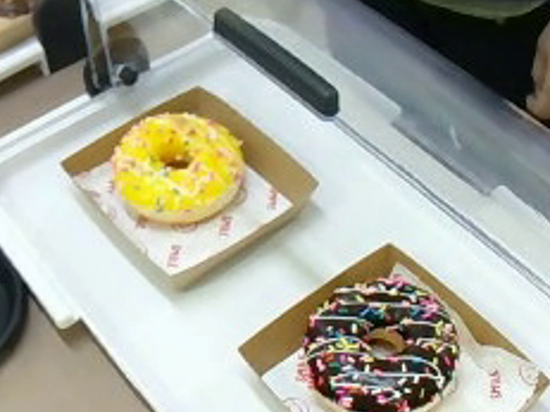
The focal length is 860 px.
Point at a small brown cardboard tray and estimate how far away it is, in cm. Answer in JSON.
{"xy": [182, 251], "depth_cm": 58.8}
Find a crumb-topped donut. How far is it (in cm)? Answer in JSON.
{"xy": [182, 167], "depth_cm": 61.5}
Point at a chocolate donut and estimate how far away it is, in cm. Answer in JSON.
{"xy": [382, 339], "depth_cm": 49.7}
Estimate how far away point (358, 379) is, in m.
0.486
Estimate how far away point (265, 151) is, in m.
0.621
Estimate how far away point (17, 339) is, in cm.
56.0
